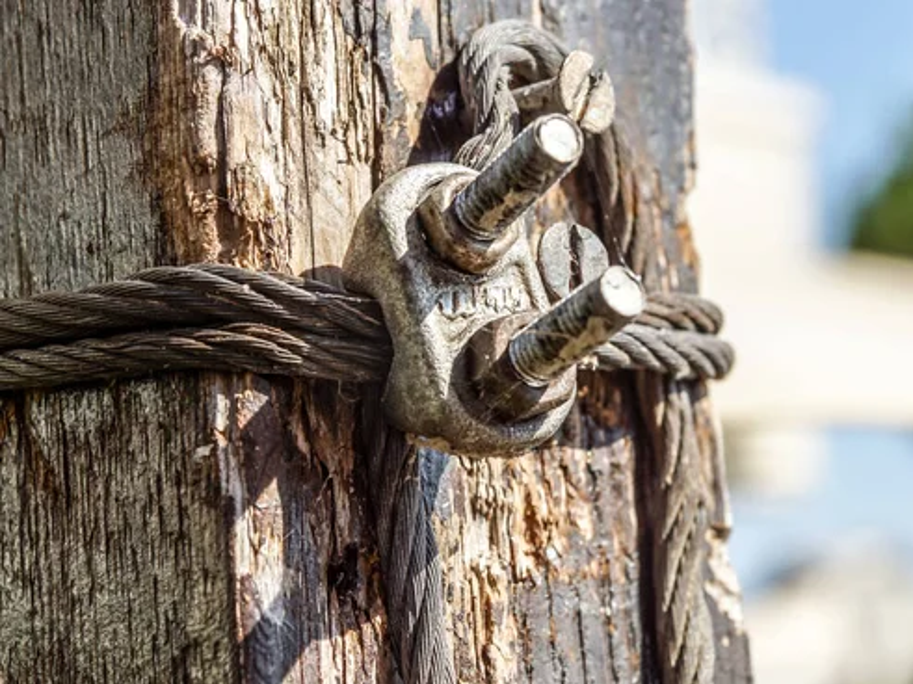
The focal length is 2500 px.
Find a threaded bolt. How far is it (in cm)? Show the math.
Pixel: (575, 326)
Endpoints: (516, 372), (638, 279)
Span in the image = sqrt((638 - 516)**2 + (372 - 279)**2) = 153 px
Physical span ~ 2.5 cm
Depth = focal length * physical span / span in the image = 2500 * 2.5 / 153 = 40.8 cm
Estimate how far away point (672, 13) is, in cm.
52.2
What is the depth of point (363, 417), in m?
0.44
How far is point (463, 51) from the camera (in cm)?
46.7
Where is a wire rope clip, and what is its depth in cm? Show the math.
Pixel: (482, 298)
Endpoints: (467, 168), (489, 454)
Span in the image = sqrt((489 - 467)**2 + (454 - 168)**2) = 287 px
Physical span ~ 5.0 cm
Depth = focal length * physical span / span in the image = 2500 * 5.0 / 287 = 43.6 cm
